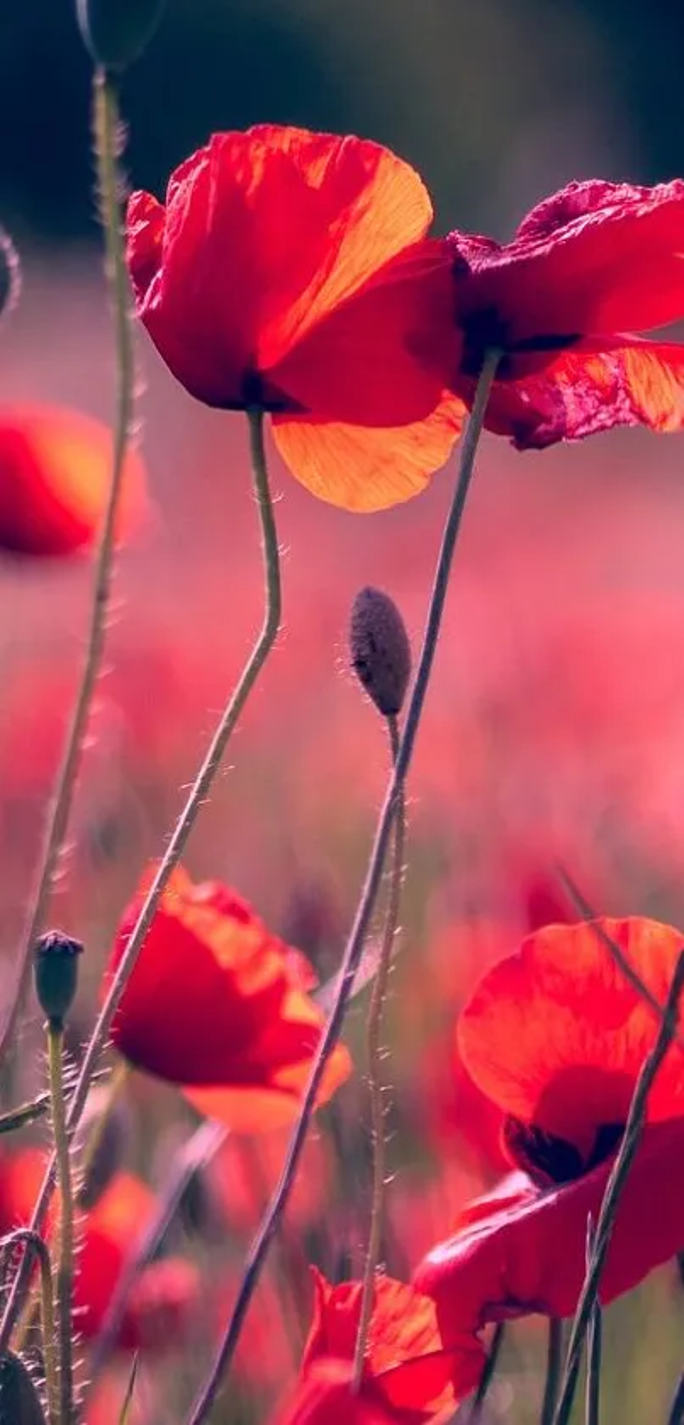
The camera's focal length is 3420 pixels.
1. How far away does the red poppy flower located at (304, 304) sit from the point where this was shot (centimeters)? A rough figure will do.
54 centimeters.
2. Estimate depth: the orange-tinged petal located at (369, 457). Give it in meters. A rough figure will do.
0.56 meters.
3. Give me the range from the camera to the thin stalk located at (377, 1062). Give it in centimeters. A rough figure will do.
50 centimeters.
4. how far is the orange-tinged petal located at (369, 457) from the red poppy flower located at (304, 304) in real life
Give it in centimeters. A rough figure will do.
4 centimeters.
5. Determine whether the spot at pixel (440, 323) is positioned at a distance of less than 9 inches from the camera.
No.
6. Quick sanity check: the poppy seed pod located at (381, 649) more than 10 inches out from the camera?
Yes.
